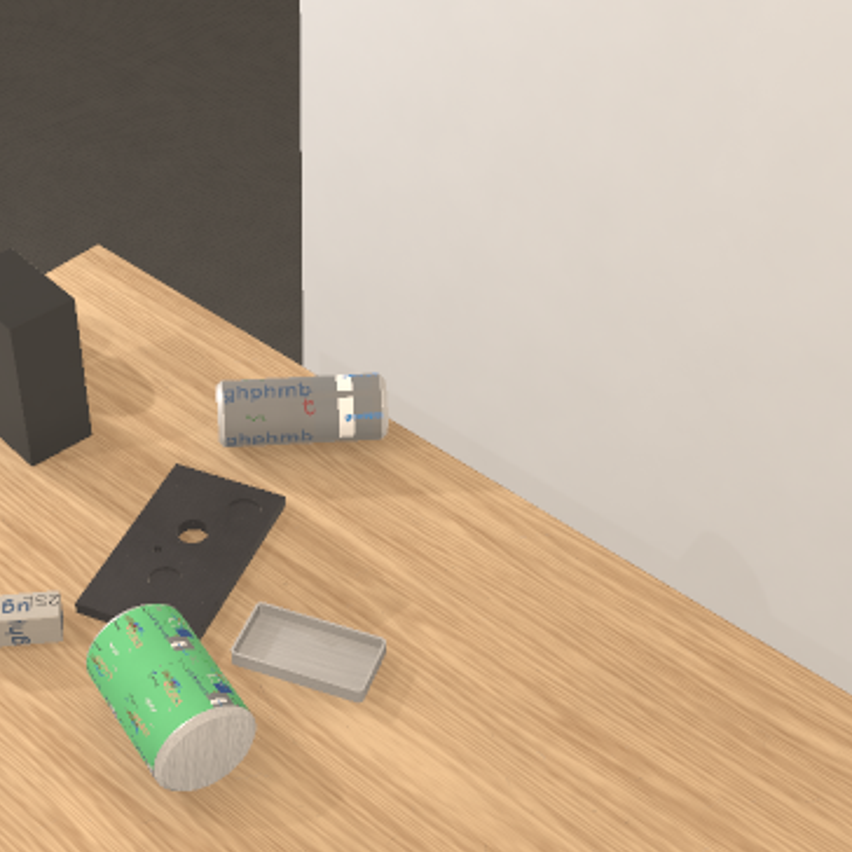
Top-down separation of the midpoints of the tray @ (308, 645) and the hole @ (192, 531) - 14.4 cm
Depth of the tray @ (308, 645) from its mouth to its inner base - 1.0 cm
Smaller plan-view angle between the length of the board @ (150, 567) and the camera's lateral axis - 69°
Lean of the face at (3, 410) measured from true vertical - 0°
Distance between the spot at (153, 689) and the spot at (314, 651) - 15.2 cm
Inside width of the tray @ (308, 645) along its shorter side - 4.8 cm
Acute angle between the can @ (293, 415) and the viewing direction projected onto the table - 81°
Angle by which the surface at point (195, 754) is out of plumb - 0°
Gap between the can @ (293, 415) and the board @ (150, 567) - 3.0 cm
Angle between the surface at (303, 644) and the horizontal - 0°
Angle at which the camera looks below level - 42°
